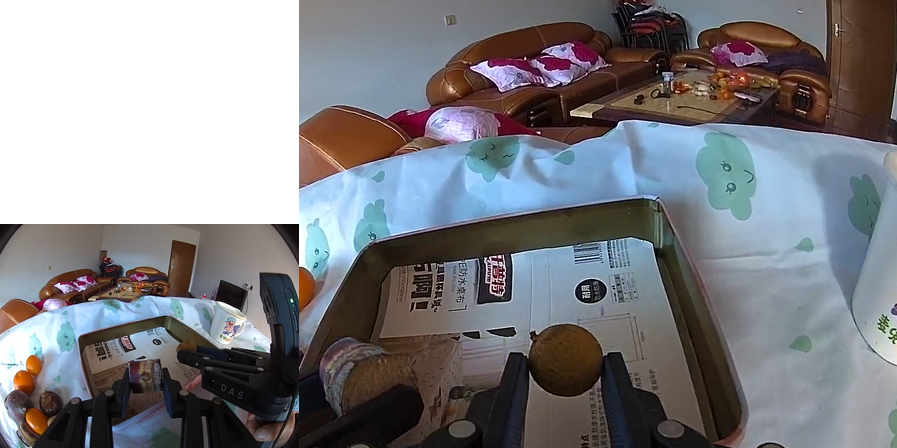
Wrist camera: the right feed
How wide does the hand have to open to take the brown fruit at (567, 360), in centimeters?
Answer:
approximately 2.5 cm
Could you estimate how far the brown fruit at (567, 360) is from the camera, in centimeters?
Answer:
approximately 10.9 cm
